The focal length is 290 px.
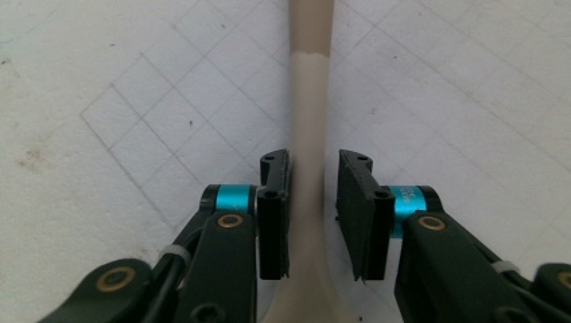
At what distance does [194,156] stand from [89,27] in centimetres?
8.9

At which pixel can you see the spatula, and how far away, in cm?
(309, 135), 10.3 cm

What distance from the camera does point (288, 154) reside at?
0.10 meters

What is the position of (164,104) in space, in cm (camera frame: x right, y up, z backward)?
(-5.3, 2.5, -12.9)

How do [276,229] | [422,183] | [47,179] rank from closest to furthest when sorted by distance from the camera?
[276,229]
[422,183]
[47,179]

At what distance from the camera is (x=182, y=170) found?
121 millimetres

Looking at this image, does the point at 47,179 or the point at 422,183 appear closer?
the point at 422,183

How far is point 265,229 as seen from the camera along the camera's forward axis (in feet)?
0.23

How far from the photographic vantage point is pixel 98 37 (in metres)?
0.14

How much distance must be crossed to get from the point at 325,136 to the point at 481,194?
2.37 inches

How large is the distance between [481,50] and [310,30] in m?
0.07

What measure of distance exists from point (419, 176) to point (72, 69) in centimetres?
16.3

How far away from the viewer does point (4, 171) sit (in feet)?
0.43

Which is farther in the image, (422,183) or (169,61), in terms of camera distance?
(169,61)

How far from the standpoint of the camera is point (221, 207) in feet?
0.25

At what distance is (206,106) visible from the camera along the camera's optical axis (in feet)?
0.41

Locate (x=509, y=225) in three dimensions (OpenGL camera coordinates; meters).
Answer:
(0.079, -0.023, -0.102)

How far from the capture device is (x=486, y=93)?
112 millimetres
